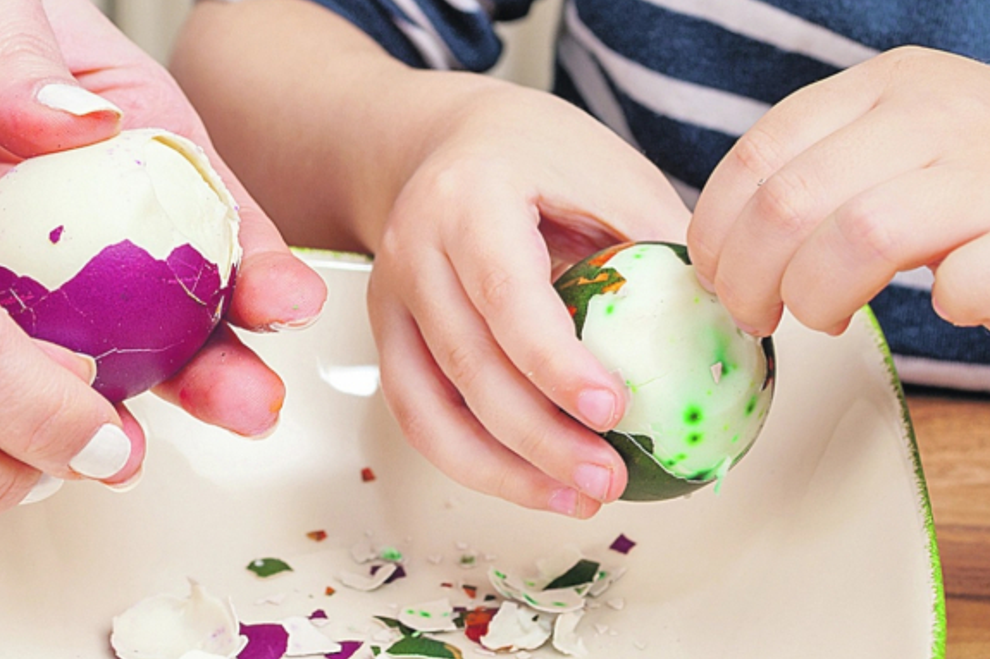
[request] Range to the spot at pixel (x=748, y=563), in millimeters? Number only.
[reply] 335
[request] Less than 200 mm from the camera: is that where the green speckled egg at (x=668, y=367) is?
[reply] No
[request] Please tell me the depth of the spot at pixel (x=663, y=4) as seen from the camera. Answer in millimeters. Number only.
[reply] 460
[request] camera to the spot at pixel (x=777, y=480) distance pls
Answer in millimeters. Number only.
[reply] 344
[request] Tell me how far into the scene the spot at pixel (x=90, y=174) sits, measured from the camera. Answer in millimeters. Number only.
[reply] 313
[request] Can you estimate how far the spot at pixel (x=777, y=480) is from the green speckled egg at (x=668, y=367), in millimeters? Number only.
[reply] 40
